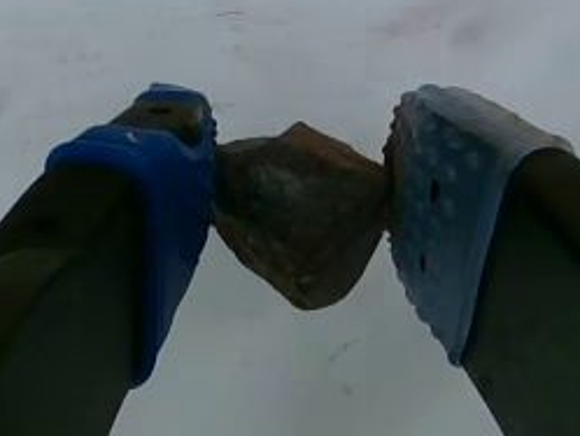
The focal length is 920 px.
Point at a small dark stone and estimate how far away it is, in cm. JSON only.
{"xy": [301, 201], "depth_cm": 13.4}
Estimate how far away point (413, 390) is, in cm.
17.4
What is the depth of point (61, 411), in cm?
9.5
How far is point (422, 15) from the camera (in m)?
0.148
